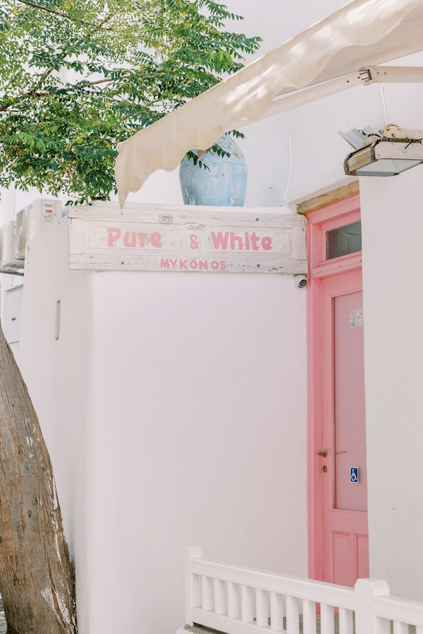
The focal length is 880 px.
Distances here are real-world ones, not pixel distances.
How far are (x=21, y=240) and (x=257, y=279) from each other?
16.1 ft

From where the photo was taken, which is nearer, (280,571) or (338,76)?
(338,76)

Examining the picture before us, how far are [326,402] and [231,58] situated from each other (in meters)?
3.36

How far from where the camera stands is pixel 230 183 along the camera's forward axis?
26.6 ft

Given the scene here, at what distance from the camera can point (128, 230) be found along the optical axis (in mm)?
7389

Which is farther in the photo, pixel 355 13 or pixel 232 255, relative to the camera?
pixel 232 255

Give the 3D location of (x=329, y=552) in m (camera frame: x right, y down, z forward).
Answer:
(1.00, 2.00, 7.50)

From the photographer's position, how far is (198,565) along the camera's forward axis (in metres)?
5.62

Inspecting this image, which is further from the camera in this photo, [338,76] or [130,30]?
[130,30]

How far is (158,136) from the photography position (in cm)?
527

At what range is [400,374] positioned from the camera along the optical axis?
600 centimetres

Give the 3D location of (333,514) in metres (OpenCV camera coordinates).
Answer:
(1.03, 1.67, 7.48)

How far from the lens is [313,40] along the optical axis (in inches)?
156

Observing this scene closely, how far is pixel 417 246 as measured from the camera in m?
5.90

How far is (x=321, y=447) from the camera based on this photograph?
25.1 feet

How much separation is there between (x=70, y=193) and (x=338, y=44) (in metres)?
5.42

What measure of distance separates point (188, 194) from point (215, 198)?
0.31 meters

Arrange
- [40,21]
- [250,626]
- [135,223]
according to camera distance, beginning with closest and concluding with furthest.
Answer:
[250,626], [135,223], [40,21]

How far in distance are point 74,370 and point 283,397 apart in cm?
187

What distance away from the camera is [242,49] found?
855 centimetres

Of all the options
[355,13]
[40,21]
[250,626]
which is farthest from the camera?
[40,21]

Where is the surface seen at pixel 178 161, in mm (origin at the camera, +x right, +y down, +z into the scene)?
(-193, -901, 5107)

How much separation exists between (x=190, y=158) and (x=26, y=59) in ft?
8.48
